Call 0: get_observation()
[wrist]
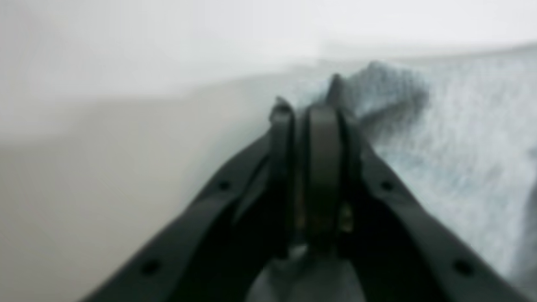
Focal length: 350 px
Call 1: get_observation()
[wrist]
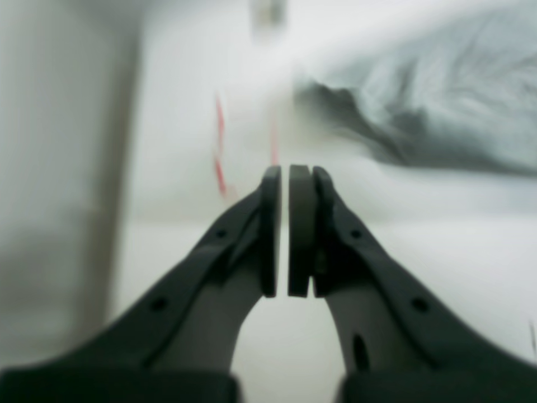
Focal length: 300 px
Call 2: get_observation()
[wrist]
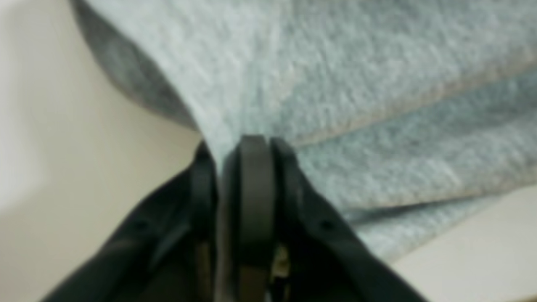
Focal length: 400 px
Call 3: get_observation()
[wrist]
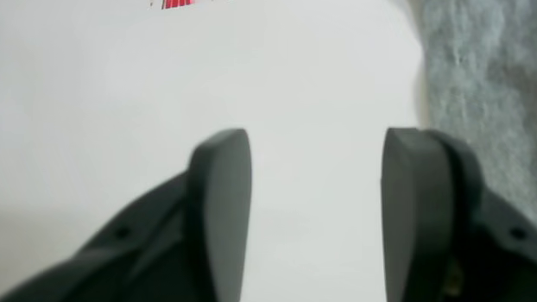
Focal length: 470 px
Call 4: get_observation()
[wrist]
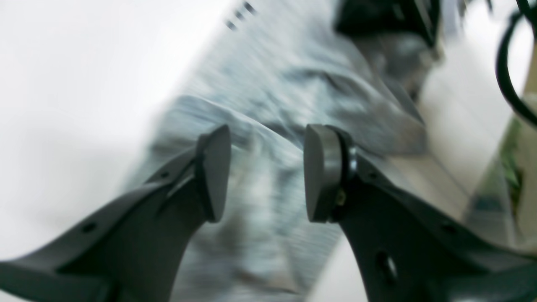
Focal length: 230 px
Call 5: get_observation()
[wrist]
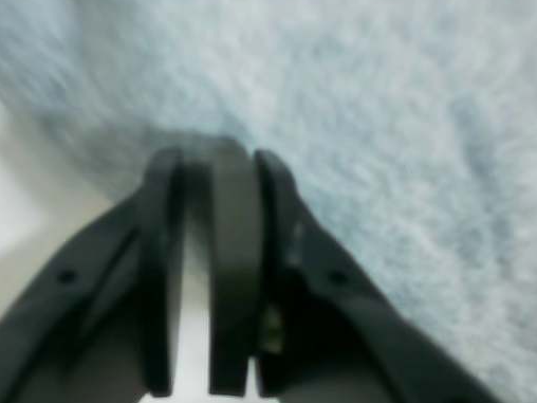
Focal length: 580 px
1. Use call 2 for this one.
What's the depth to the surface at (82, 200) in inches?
5.7in
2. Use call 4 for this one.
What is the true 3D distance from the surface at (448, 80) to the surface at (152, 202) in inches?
12.5in
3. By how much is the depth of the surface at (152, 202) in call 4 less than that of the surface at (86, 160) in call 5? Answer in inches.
3.3in
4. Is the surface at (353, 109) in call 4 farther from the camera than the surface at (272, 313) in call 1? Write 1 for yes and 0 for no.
0
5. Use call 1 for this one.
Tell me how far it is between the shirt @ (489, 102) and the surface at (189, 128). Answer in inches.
14.3in
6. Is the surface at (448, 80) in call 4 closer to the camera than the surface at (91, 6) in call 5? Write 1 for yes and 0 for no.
0
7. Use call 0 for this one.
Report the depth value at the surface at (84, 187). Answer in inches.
5.1in
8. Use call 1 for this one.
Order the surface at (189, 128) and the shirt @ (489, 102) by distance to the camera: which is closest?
the shirt @ (489, 102)
